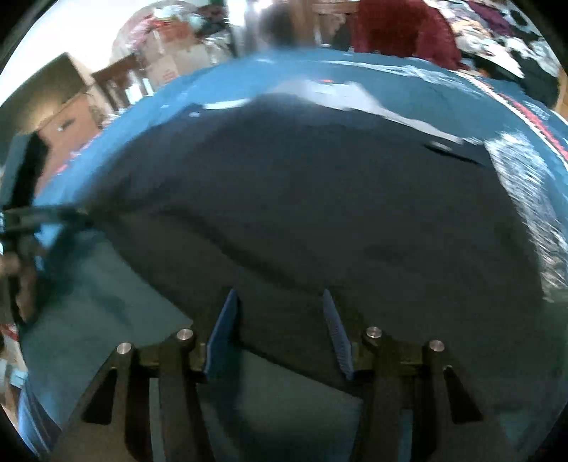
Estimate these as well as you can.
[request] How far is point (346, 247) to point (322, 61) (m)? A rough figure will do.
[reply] 0.72 m
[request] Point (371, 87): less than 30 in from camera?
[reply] Yes
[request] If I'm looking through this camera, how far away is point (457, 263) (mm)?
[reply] 106 mm
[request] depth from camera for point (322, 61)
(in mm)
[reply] 536 mm
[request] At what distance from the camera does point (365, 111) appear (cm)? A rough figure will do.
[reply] 25 cm
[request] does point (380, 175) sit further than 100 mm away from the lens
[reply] Yes
